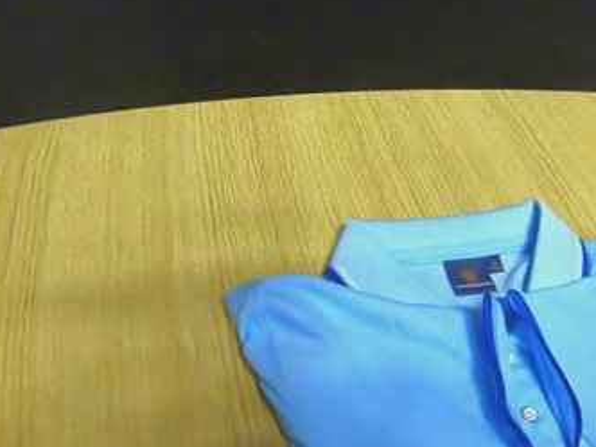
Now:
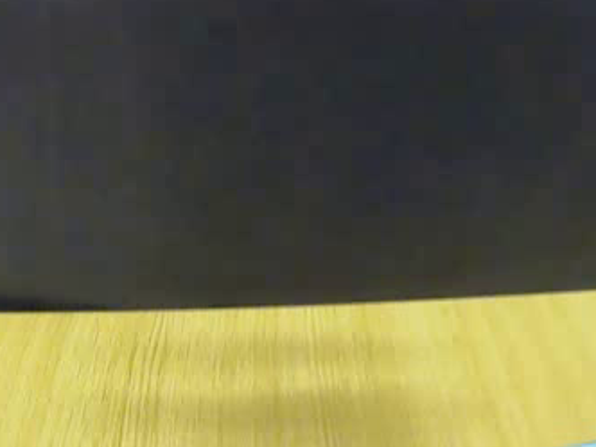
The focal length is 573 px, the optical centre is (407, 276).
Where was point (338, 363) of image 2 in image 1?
[223, 153]
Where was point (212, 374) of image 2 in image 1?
[102, 172]
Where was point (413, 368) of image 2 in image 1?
[299, 149]
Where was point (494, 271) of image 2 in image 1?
[374, 64]
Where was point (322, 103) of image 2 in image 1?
out of view
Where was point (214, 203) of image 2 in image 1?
out of view
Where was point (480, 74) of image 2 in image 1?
out of view
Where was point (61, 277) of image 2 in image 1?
out of view
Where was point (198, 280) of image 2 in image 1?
[88, 81]
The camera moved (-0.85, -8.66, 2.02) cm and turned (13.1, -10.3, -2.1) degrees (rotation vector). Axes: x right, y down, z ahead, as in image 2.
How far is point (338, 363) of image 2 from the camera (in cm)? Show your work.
In image 1: (223, 153)
Lens distortion: too large to triangulate
Depth by eye ≈ 43.1 cm
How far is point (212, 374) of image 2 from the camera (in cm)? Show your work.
In image 1: (102, 172)
Lens distortion: too large to triangulate
Depth by eye ≈ 41.1 cm
